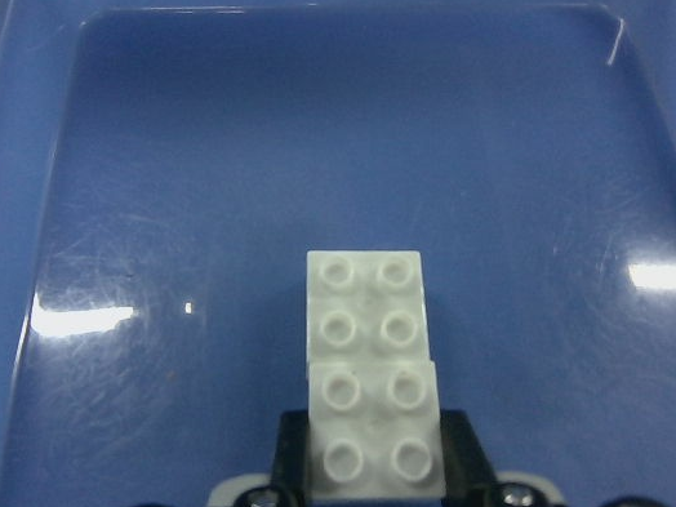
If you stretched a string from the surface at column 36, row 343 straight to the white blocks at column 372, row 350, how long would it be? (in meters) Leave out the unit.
0.098
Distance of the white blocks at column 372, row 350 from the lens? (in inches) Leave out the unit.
6.1
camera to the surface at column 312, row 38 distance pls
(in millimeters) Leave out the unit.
231
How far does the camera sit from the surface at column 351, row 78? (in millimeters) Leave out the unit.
223
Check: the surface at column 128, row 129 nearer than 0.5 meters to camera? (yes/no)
yes
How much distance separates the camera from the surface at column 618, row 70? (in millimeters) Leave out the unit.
230
